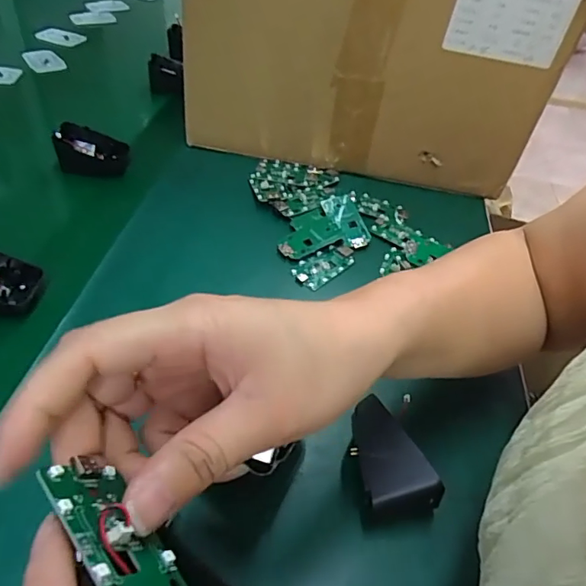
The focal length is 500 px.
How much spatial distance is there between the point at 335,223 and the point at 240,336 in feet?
1.05

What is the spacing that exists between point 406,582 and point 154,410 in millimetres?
186

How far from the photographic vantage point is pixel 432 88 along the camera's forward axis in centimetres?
47.7

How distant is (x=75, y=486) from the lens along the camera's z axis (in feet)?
0.50

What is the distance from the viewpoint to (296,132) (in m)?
0.53

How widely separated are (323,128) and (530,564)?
0.44 metres

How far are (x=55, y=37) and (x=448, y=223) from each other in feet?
2.18

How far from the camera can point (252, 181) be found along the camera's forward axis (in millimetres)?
519

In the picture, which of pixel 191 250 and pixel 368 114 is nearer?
pixel 191 250

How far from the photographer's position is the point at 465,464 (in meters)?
0.32

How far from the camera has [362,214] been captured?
1.642 ft

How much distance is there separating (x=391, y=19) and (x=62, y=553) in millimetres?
463

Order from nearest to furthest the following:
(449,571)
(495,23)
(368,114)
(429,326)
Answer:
(429,326), (449,571), (495,23), (368,114)

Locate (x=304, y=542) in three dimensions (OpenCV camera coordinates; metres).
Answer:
(0.007, 0.145, 0.292)

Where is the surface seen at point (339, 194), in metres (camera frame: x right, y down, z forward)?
(0.048, -0.100, 0.511)

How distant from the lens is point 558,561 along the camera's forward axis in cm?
16.0

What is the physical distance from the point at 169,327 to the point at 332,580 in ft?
0.66

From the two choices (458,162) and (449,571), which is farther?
(458,162)

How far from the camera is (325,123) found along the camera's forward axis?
0.52m

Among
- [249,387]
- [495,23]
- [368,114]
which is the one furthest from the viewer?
[368,114]

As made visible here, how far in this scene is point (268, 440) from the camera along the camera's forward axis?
167 millimetres

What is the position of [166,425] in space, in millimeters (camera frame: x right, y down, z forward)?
(-50, 52, 198)

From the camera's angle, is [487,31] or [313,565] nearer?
[313,565]
